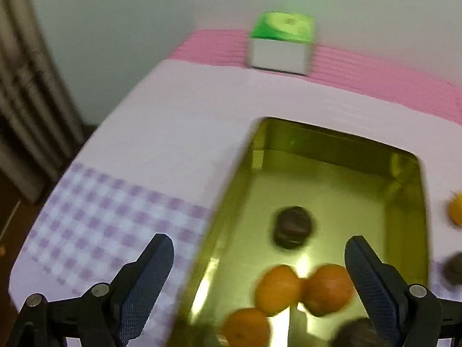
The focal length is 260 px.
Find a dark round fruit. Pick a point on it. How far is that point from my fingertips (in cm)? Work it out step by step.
Where the fingertips would meet: at (257, 235), depth ≈ 13.1 cm
Dark round fruit: at (292, 228), depth ≈ 20.6 cm
Ahead = object depth − fingertip depth = 20.6 − 13.1 = 7.5 cm
Right of the fingertips ≈ 2.9 cm
Down from the fingertips ≈ 1.5 cm
Straight-line distance = √(ahead² + right² + down²) = √(7.5² + 2.9² + 1.5²) = 8.2 cm
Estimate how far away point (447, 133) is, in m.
0.320
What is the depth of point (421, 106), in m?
0.355
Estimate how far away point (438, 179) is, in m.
0.268
